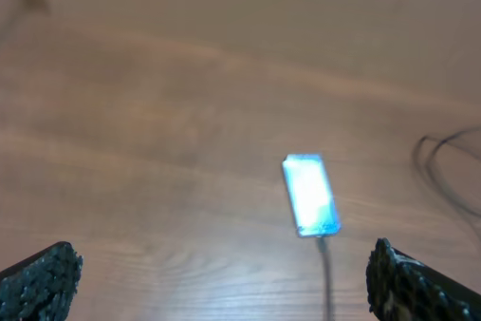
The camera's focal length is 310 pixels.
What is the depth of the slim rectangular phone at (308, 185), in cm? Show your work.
Actual span ≈ 17.0 cm
Endpoints: (301, 154), (320, 236)
Span in pixels = √((320 - 301)² + (236 - 154)²) = 84 px
Depth = focal length · actual span / span in pixels = 310 · 17.0 / 84 = 62.7 cm
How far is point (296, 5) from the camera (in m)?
0.699
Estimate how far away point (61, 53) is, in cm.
71.0
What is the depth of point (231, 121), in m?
0.668
